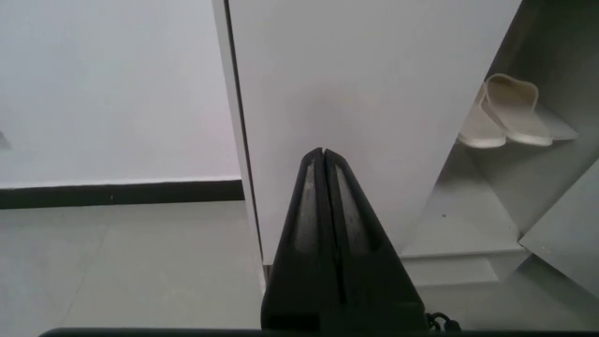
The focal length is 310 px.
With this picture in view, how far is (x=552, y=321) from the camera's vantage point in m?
0.668

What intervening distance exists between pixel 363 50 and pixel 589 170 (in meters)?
0.446

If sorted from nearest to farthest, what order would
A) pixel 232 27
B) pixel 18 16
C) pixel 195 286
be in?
1. pixel 232 27
2. pixel 18 16
3. pixel 195 286

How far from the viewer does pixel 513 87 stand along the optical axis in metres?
0.541

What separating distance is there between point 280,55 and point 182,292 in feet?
1.989

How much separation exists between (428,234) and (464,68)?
40.6cm

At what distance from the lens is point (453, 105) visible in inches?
13.72

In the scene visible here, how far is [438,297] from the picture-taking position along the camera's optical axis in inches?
27.55

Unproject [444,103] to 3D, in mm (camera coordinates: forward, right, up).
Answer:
(345, 166, 77)

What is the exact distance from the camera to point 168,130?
0.713 meters

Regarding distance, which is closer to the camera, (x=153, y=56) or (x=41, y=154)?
(x=153, y=56)

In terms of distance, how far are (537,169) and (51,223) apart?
3.796ft

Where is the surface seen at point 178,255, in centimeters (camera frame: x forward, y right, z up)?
(75.6, -29.5, -20.6)

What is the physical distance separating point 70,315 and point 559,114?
1.041 m

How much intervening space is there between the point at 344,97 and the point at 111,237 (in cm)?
74.4

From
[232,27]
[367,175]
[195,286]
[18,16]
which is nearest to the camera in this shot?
[232,27]

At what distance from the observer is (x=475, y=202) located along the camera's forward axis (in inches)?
27.11

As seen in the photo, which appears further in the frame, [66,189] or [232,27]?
[66,189]

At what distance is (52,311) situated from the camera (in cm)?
66.3

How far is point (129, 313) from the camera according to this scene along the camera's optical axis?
0.660 m

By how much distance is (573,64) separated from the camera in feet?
1.672

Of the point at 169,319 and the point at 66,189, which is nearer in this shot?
the point at 169,319

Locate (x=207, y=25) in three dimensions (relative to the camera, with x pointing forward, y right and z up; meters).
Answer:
(0.559, -0.165, 0.267)
